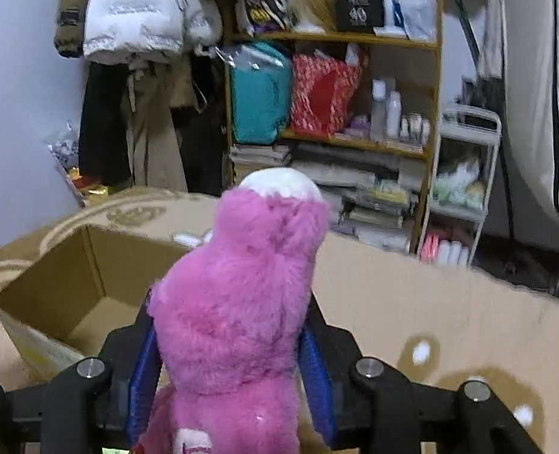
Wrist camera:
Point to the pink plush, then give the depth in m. (237, 344), 0.085 m
